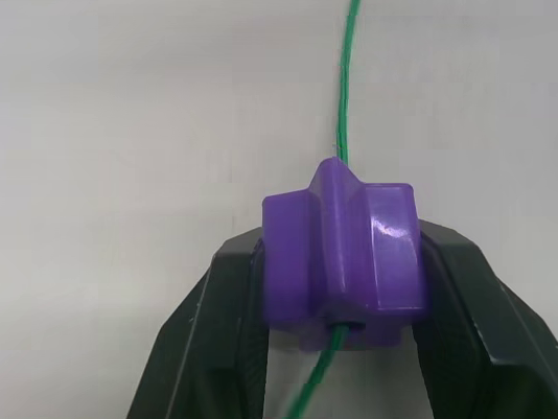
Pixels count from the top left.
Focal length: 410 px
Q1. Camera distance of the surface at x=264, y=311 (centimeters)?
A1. approximately 7.7 centimeters

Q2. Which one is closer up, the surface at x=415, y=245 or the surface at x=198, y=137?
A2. the surface at x=415, y=245

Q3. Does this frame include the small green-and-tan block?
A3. nope

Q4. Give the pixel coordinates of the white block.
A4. no white block visible

